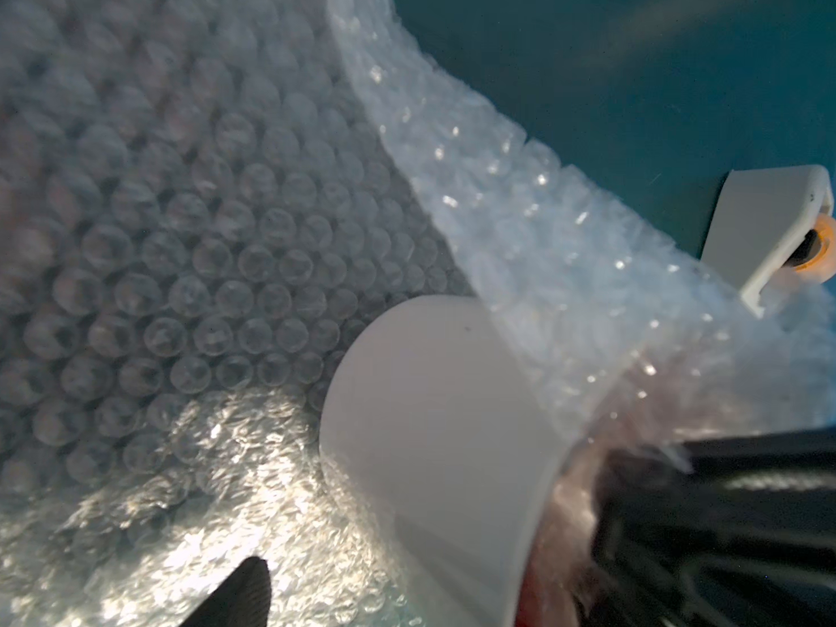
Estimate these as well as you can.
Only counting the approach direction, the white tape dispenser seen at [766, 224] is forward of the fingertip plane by 17.1 centimetres.
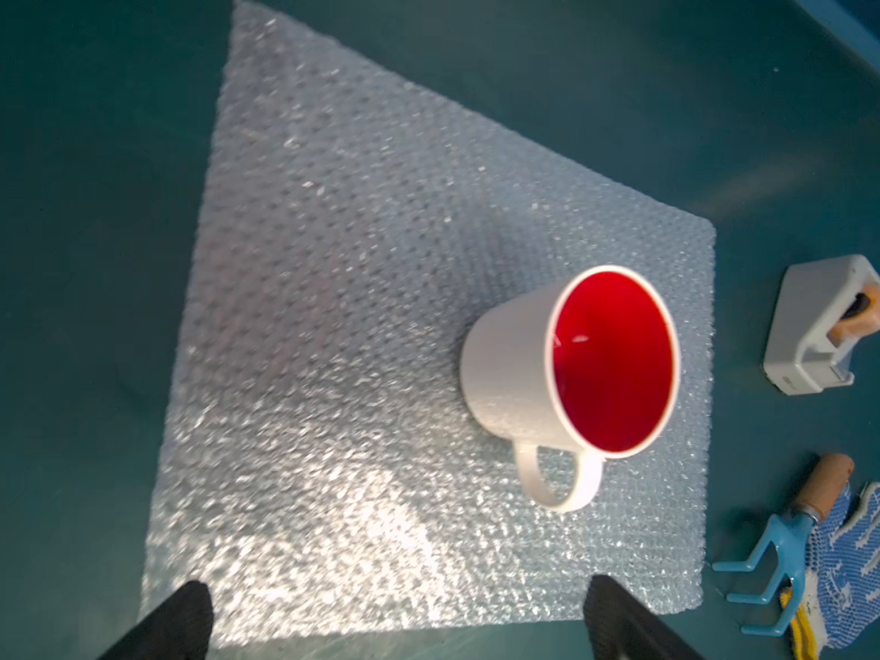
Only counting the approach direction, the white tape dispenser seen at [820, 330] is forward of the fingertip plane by 23.4 centimetres.
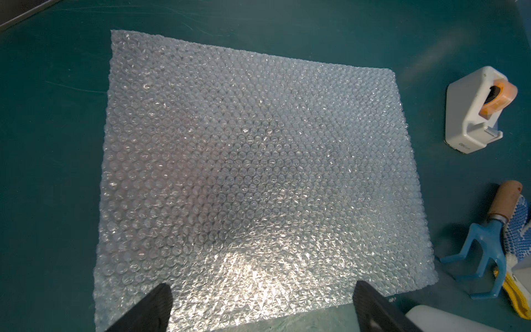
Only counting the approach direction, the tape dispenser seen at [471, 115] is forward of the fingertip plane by 21.7 centimetres.
